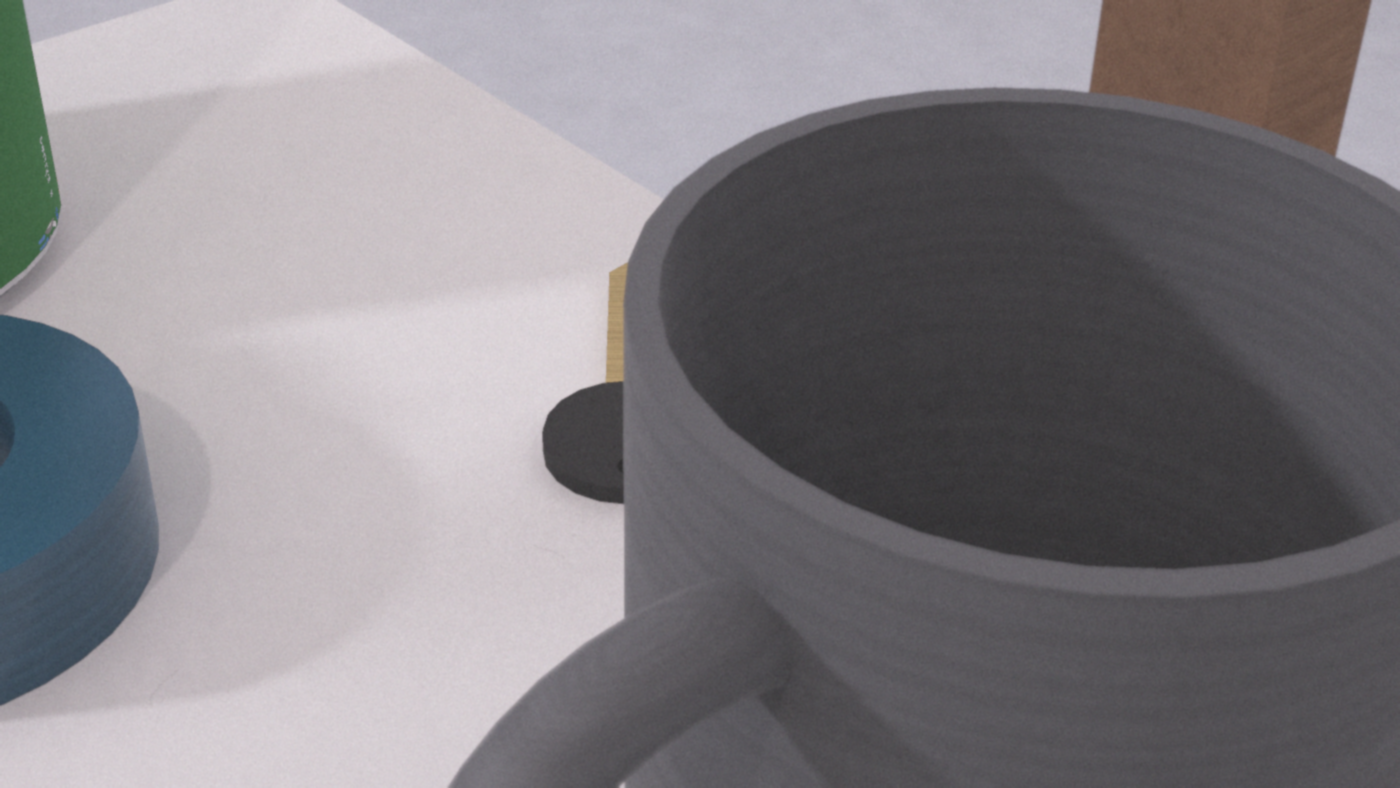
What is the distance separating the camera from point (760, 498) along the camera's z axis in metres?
0.15

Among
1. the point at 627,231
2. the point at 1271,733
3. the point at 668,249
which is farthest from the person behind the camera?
the point at 627,231

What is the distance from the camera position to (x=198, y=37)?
0.39 m

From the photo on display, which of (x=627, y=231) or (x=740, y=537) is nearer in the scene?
(x=740, y=537)

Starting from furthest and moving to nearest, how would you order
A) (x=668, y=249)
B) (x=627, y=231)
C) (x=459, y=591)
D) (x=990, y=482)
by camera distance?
(x=627, y=231), (x=459, y=591), (x=990, y=482), (x=668, y=249)

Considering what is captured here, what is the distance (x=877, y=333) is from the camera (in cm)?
21.9

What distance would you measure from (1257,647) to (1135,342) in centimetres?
7.4

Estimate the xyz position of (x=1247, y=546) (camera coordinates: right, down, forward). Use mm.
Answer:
(60, 17, 222)

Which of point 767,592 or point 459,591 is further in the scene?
point 459,591

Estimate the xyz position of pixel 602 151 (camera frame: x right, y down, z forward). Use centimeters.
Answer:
(-10.6, -26.2, 220.2)

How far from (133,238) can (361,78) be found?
64mm

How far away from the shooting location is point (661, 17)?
2.47 meters

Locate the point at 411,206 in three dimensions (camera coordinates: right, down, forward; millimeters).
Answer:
(-48, -31, 340)

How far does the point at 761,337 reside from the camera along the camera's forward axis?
0.21 metres

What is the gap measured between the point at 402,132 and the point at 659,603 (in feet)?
0.72

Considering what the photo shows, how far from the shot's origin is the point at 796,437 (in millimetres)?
222

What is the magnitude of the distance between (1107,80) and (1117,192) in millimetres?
1485

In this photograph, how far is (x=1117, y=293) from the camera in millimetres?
217

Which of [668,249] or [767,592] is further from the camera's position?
[668,249]

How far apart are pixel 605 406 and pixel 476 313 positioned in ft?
0.11

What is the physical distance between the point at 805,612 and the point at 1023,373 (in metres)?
0.08

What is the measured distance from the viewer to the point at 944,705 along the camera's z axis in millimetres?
155

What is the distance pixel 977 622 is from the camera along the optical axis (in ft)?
0.49
